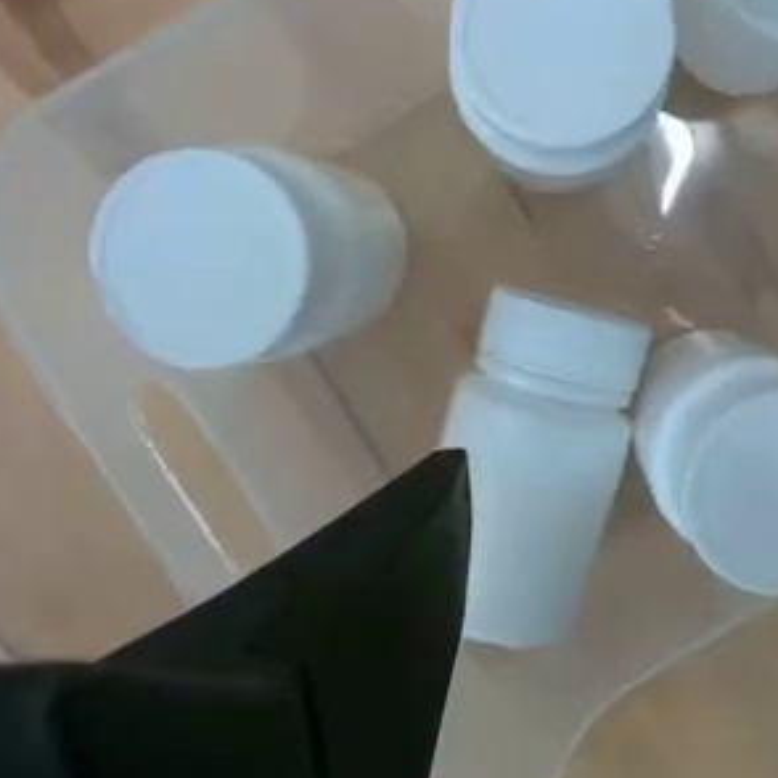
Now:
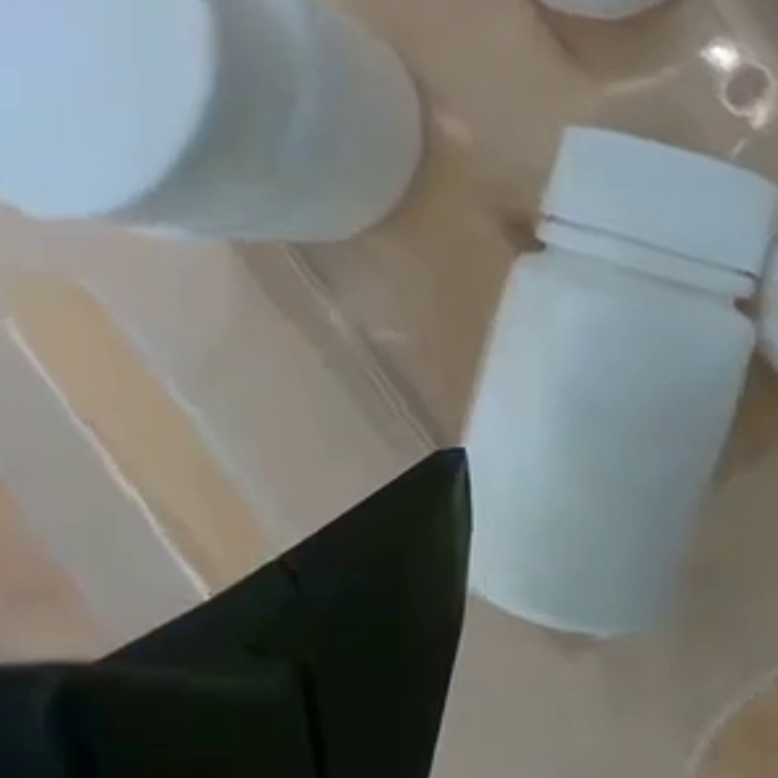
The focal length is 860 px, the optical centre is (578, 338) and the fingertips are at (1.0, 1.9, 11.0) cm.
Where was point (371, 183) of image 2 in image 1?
[371, 304]
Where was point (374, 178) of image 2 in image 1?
[373, 300]
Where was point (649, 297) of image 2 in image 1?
[555, 414]
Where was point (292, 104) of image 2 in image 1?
[346, 283]
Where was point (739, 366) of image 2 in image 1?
[620, 456]
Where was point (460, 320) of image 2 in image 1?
[421, 401]
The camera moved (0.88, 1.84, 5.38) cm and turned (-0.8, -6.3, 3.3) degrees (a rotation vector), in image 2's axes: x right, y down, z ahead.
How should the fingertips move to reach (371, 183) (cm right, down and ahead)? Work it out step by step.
Match in image 1: (371, 304)
Lens distortion: small
Corrected for the turn = (371, 304) rotated by (0.8, 6.3, -3.3) degrees = (467, 302)
Parallax in y = 302 - 183 = 119 px
Pixels from centre = 302 - 338 = -36 px
Depth = (focal length * move down - pixels from centre * move ahead) / parallax = (860 * 1.84 - (-36) * 5.38) / 119 = (1582.4 - (-193.68)) / 119 = 1776.08 / 119 = 14.9 cm
Right of the camera = (x - centre x) * depth / focal length = (371 - 578) * 14.9 / 860 = -3.6 cm
Down from the camera = (y - centre y) * depth / focal length = (183 - 338) * 14.9 / 860 = -2.7 cm
Offset = (right, down, depth) - fingertips = (-3.6, -2.7, 14.9) - (1.0, 1.9, 11.0) = (-4.6, -4.6, 3.9) cm
Between the fingers? no
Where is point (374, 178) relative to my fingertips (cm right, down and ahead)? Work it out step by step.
Match in image 1: (373, 300)
Lens distortion: small
Corrected for the turn = (373, 300) rotated by (0.8, 6.3, -3.3) degrees = (468, 298)
Parallax in y = 298 - 178 = 120 px
Pixels from centre = 298 - 338 = -40 px
Depth = (focal length * move down - pixels from centre * move ahead) / parallax = (860 * 1.84 - (-40) * 5.38) / 120 = (1582.4 - (-215.2)) / 120 = 1797.6 / 120 = 15.0 cm
Right of the camera = (x - centre x) * depth / focal length = (374 - 578) * 15.0 / 860 = -3.6 cm
Down from the camera = (y - centre y) * depth / focal length = (178 - 338) * 15.0 / 860 = -2.8 cm
Offset = (right, down, depth) - fingertips = (-3.6, -2.8, 15.0) - (1.0, 1.9, 11.0) = (-4.6, -4.7, 4.0) cm
Between the fingers? no
